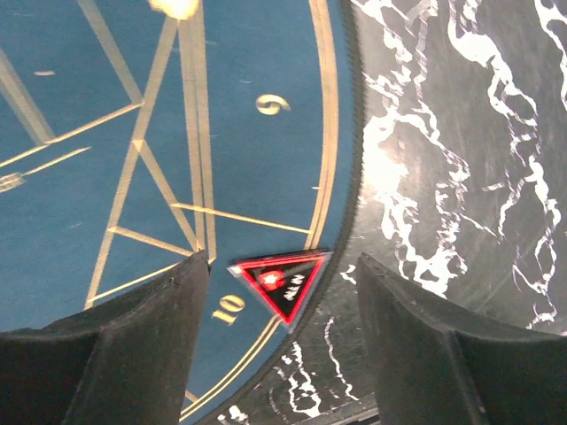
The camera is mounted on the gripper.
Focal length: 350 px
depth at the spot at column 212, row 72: 20 centimetres
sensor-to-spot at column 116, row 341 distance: 7 centimetres
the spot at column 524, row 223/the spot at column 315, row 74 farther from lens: the spot at column 524, row 223
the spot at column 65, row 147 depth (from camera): 21 centimetres
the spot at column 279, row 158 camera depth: 22 centimetres
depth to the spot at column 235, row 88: 21 centimetres
